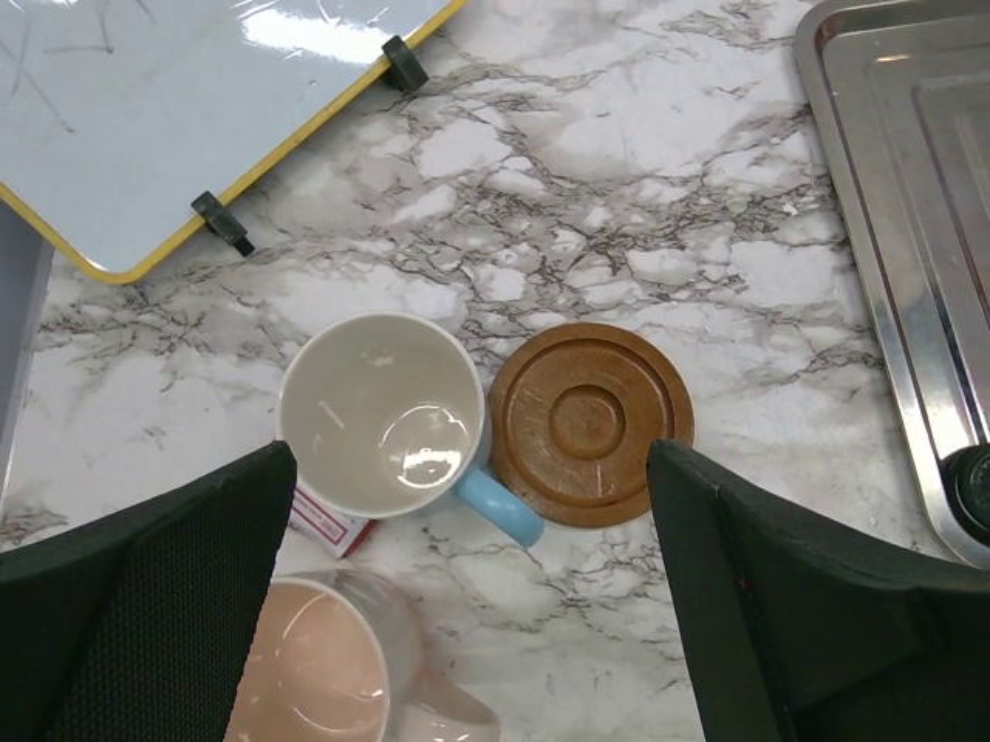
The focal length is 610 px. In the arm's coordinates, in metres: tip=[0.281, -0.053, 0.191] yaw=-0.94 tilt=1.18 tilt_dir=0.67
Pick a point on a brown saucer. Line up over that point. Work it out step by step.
Brown saucer: pixel (585, 394)
Spot straight below the gripper: (499, 494)
Offset right in the picture: about 0.040 m
Offset up in the picture: about 0.063 m
Picture right, in the arm's axes = (cos(yaw), sin(yaw)) = (cos(-0.94), sin(-0.94)) = (0.590, -0.808)
Picture up, in the arm's axes = (-sin(yaw), cos(yaw)) = (0.808, 0.590)
Move = offset right * picture right + offset up * picture up = 0.040 * (0.590, -0.808) + 0.063 * (0.808, 0.590) = (0.075, 0.005) m
Target = tip + move = (0.281, -0.053) + (0.075, 0.005) = (0.356, -0.048) m
Length of the move = sqrt(0.075^2 + 0.005^2) = 0.075 m
Lined up before the move (within 0.02 m)? 0.075 >= 0.02, so no
